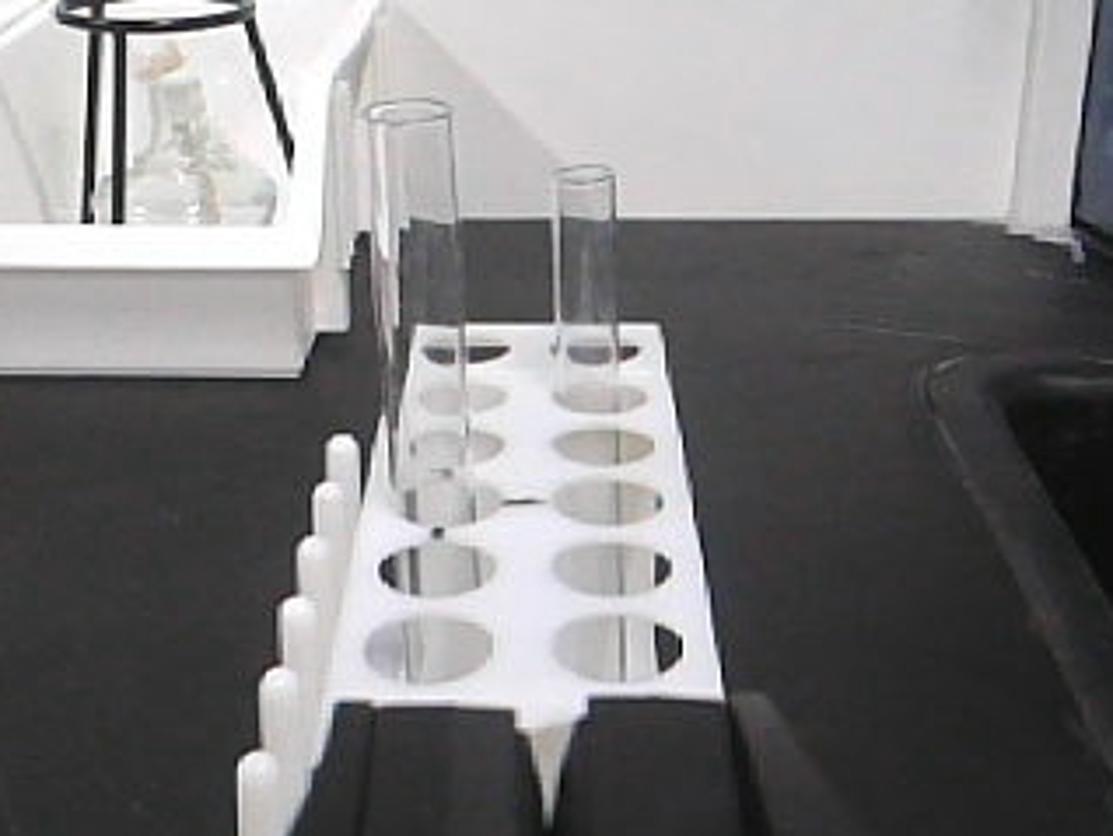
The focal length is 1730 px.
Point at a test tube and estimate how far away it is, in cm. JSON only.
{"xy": [586, 229], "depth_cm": 39.7}
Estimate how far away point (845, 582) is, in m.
0.526
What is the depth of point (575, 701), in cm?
30.3
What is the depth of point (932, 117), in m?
0.845
